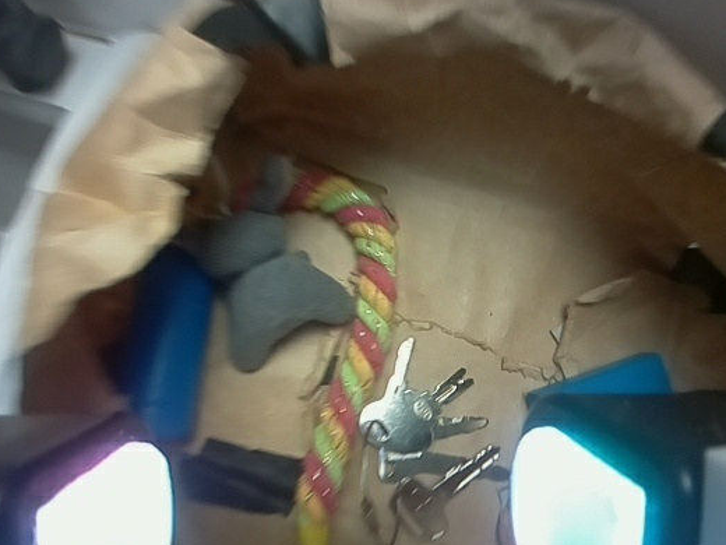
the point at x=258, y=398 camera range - 204 mm
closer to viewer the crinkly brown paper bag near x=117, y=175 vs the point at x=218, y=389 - the crinkly brown paper bag near x=117, y=175
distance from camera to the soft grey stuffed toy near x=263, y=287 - 183 mm
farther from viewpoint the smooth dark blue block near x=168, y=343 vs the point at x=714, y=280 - the point at x=714, y=280
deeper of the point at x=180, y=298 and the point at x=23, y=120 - the point at x=23, y=120
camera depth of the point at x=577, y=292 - 229 mm
